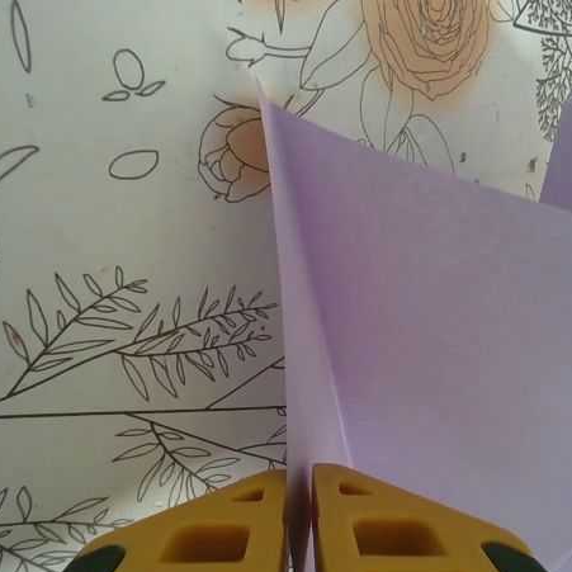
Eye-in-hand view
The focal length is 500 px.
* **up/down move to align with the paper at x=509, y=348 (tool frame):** 22 millimeters up
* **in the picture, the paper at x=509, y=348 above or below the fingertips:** above
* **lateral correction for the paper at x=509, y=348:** 41 millimeters to the right
